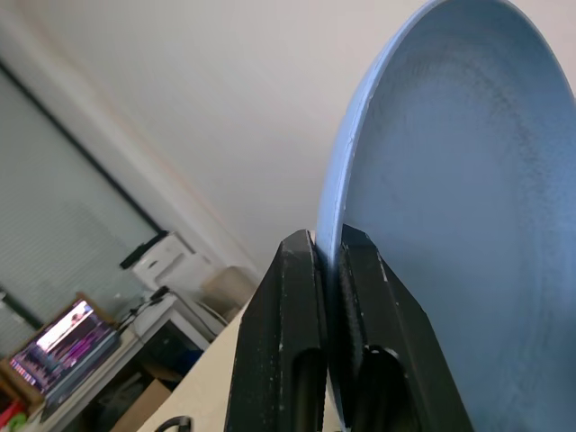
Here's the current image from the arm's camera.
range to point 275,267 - 7 cm
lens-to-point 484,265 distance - 16 cm
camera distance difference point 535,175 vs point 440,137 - 4 cm
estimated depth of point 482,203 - 16 cm
